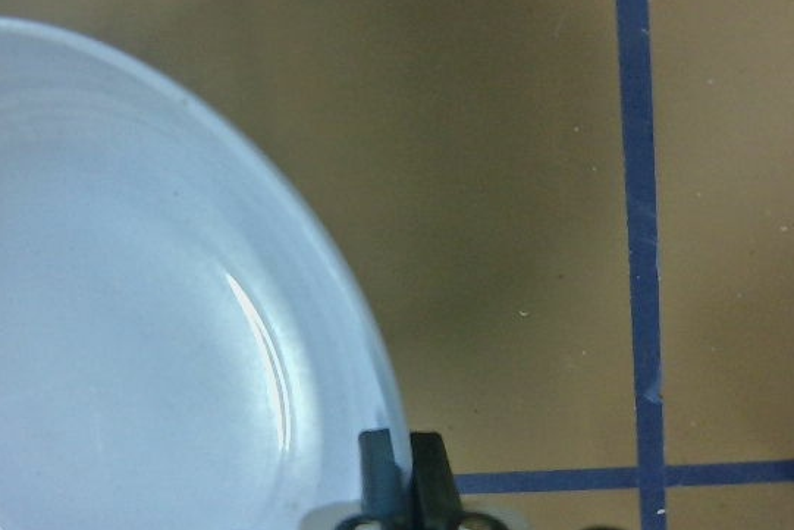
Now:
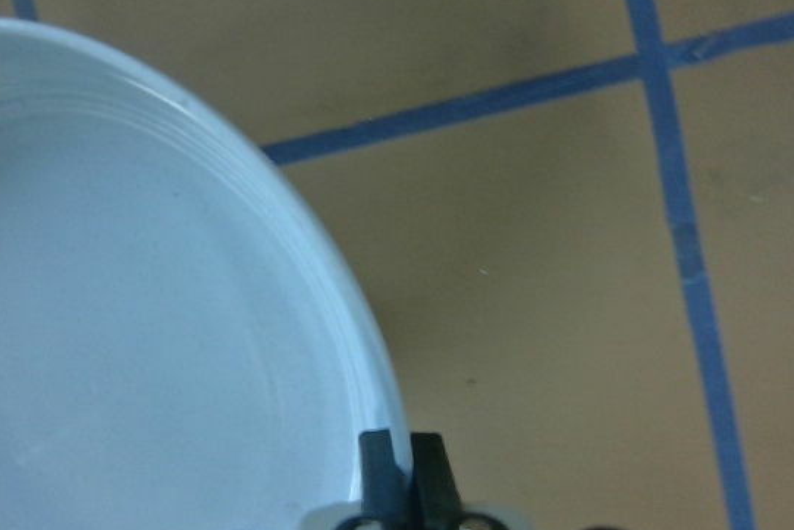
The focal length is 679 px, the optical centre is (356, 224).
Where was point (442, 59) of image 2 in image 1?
out of view
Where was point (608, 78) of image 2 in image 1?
out of view
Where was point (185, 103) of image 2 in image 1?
moved
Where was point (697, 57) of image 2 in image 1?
out of view
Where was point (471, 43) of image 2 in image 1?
out of view
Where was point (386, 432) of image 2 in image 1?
on the gripper
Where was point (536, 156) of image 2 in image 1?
out of view
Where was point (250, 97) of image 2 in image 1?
out of view
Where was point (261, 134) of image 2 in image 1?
out of view
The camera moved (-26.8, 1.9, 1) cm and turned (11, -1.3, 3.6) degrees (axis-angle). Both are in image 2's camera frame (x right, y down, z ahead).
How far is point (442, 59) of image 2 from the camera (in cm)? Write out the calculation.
Match in image 1: out of view, so can't triangulate
Estimated depth ≈ 26.8 cm
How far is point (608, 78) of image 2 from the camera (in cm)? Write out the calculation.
Match in image 1: out of view, so can't triangulate
Estimated depth ≈ 25.9 cm
